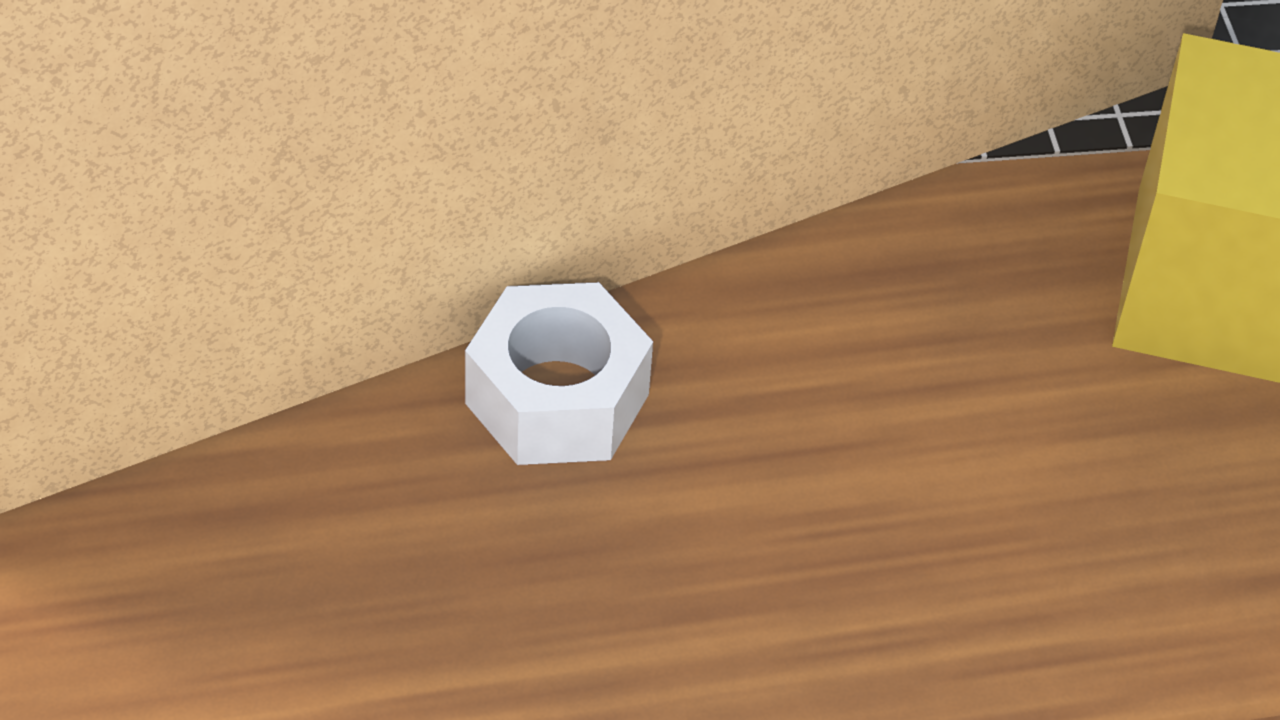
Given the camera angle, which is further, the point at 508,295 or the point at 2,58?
the point at 508,295

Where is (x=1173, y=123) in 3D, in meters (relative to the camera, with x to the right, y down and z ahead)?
(0.106, -0.047, 0.530)

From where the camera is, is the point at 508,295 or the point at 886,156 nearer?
the point at 508,295

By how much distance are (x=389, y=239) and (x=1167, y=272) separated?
15.5 centimetres

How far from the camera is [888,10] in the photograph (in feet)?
1.745

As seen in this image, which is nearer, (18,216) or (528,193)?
(18,216)

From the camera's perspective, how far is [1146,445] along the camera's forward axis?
0.537 m

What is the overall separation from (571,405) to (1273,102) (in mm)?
154

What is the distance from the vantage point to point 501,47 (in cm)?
48.4

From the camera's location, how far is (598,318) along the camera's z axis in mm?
529

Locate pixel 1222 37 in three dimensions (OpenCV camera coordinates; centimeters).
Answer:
(13.4, -7.4, 61.3)

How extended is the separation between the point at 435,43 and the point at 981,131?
0.497 ft

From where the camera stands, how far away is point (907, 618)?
19.98 inches

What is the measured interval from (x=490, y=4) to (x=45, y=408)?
112mm

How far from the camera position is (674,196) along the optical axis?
542 millimetres

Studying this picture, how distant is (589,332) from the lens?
53.4cm

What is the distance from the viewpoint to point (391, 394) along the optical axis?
0.536 m
